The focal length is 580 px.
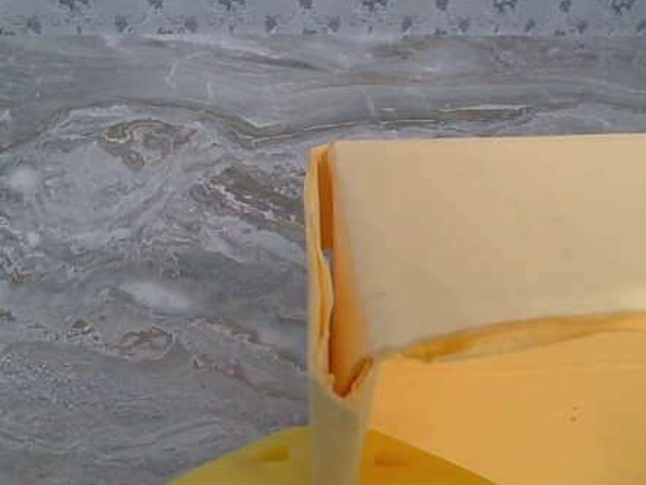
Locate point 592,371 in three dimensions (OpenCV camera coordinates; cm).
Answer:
(5.1, 2.5, 10.8)

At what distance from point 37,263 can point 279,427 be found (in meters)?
0.138

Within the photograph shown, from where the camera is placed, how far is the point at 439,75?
1.381ft

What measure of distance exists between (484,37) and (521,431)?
1.383ft

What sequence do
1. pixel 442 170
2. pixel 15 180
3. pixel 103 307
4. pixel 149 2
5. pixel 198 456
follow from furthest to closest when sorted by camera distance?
pixel 149 2
pixel 15 180
pixel 103 307
pixel 198 456
pixel 442 170

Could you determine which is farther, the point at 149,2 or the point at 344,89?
the point at 149,2

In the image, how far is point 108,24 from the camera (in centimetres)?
43.7

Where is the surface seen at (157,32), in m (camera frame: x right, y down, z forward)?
(-0.130, -0.165, 0.450)

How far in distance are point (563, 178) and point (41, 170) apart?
11.84 inches

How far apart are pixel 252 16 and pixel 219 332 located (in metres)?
0.303

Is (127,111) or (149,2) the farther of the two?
(149,2)

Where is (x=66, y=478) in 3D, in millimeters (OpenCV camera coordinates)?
(-89, 82, 196)

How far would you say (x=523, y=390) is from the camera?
110 millimetres

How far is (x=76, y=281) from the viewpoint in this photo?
0.844 ft

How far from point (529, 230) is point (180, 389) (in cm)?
18.9

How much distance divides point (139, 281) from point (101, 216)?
0.049 m

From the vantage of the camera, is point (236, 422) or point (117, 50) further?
point (117, 50)

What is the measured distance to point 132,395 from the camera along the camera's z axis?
0.723 ft

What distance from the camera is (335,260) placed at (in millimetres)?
66

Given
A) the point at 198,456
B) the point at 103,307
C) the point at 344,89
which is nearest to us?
the point at 198,456

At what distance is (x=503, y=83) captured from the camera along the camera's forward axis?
0.421 meters

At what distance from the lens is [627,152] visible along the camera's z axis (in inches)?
2.98

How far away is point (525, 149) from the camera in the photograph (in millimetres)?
76
